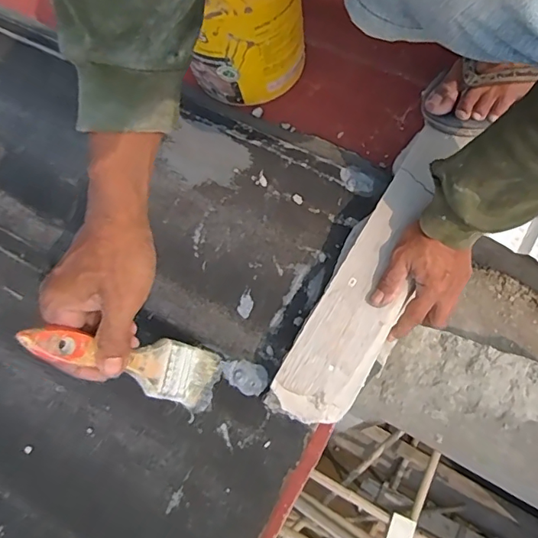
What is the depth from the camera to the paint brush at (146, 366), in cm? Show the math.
Opposite edges: (18, 332), (212, 394)
True span across the view ≈ 16.7 cm
Span in pixels = √((212 − 18)² + (394 − 332)²) = 204 px
Focal length ≈ 490 px
Depth = focal length × true span / span in pixels = 490 × 16.7 / 204 = 40.1 cm
